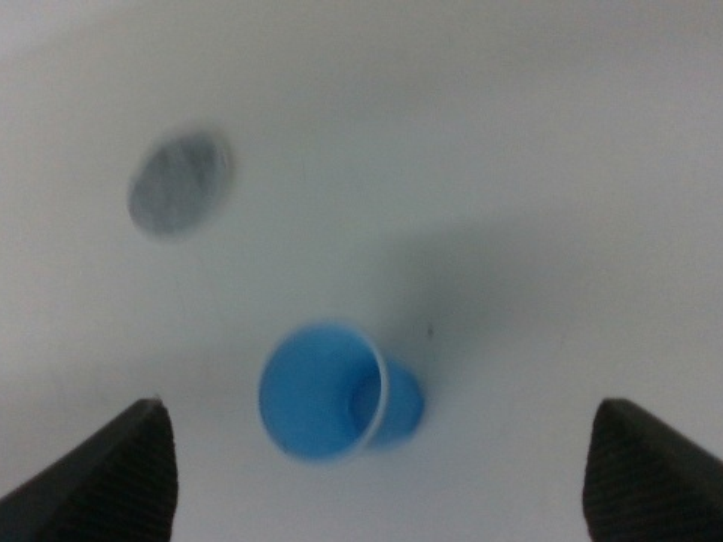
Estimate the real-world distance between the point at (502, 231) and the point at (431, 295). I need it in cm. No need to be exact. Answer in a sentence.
The real-world distance between the point at (502, 231) and the point at (431, 295) is approximately 5 centimeters.
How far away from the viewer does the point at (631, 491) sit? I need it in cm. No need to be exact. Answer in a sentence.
The point at (631, 491) lies at roughly 10 centimeters from the camera.
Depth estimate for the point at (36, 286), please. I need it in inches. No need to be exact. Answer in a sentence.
The point at (36, 286) appears at a camera distance of 22 inches.
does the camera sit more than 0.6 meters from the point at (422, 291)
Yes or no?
no
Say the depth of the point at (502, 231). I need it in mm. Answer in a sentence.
The camera sees the point at (502, 231) at a depth of 391 millimeters.
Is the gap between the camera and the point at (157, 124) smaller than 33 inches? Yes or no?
yes
